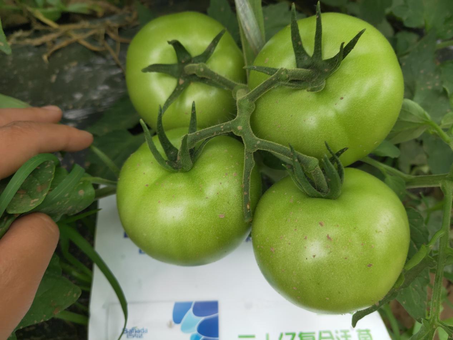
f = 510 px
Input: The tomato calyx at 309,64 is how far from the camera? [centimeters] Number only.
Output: 24.9
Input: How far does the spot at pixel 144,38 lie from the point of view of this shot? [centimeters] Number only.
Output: 31.6
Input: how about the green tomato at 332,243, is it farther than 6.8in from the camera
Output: Yep.
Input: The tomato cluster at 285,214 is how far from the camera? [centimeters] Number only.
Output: 25.8
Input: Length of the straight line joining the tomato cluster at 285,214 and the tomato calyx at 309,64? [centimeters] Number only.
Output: 7.4
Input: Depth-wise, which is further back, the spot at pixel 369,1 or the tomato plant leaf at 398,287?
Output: spot at pixel 369,1
